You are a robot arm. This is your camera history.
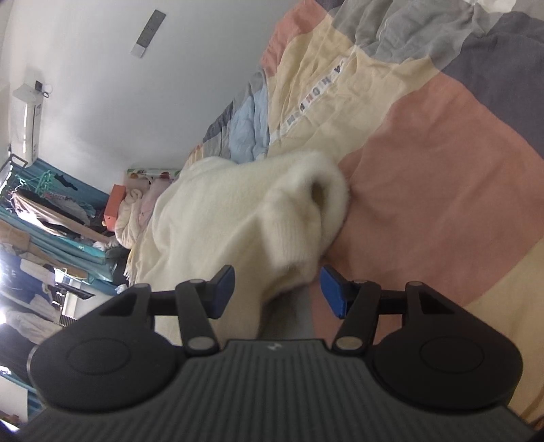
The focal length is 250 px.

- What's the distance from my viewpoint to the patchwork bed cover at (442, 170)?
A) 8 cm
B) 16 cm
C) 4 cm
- B) 16 cm
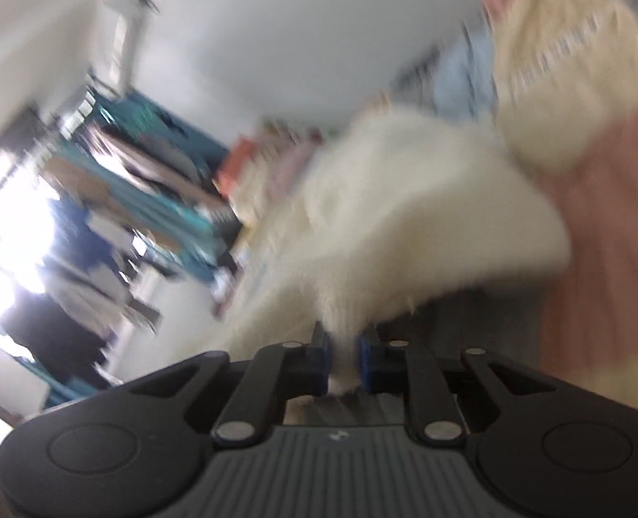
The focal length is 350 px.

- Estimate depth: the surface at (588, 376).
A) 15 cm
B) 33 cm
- A) 15 cm
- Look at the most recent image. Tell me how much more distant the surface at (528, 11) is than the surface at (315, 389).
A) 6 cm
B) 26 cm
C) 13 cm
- B) 26 cm
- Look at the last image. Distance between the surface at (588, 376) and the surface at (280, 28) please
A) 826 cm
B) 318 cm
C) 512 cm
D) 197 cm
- D) 197 cm
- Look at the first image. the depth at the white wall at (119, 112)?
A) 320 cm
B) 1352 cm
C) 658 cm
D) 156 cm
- D) 156 cm
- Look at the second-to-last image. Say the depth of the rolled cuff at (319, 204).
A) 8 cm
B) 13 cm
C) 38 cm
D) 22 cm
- D) 22 cm
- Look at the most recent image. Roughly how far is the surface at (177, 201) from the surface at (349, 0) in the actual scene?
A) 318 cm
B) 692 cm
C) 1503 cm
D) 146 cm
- D) 146 cm
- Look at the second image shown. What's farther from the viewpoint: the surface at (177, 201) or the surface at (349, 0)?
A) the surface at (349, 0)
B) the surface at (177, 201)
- B) the surface at (177, 201)
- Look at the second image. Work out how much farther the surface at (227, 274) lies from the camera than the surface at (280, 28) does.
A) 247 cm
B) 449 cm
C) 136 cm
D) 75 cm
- D) 75 cm
